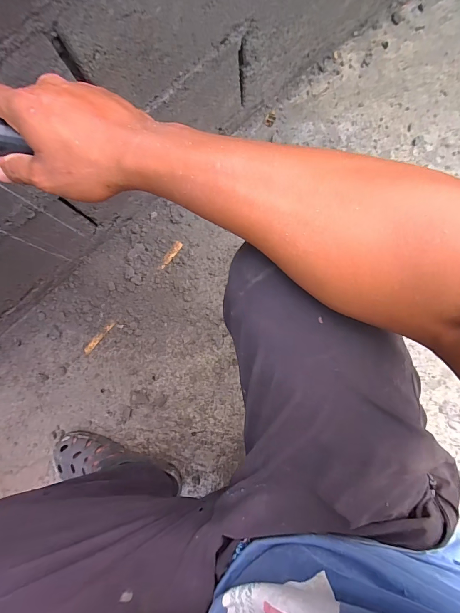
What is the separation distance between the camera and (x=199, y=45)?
51.0 cm

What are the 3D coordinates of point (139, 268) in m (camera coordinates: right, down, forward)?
(-0.208, -0.087, 0.763)

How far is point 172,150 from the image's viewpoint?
217mm

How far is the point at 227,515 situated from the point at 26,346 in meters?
0.66

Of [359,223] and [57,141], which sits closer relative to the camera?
[359,223]

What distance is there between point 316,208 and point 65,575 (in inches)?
14.87

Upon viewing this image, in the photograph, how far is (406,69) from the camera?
0.78 meters

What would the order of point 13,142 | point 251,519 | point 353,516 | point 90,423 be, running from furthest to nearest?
point 90,423 → point 251,519 → point 353,516 → point 13,142

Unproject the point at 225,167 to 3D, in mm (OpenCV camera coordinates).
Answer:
(-3, -87, 206)

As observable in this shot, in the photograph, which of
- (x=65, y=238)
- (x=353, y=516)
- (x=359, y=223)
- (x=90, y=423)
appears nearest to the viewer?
(x=359, y=223)

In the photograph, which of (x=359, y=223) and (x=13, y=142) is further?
(x=13, y=142)

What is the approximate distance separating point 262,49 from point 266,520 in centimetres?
76.1

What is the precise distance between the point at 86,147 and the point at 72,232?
48.5 centimetres

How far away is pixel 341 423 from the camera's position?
0.875ft

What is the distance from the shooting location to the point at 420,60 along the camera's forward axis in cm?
78.5

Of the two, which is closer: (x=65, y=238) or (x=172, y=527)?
(x=172, y=527)

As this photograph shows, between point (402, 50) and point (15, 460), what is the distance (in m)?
1.32

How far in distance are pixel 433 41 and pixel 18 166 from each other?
39.10 inches

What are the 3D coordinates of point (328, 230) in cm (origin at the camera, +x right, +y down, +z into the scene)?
(5.5, -4.2, 18.3)

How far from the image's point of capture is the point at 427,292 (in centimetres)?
16.9

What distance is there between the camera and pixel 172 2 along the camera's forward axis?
42.2 centimetres

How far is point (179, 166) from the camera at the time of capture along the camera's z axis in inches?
8.49

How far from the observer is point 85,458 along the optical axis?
0.69 m
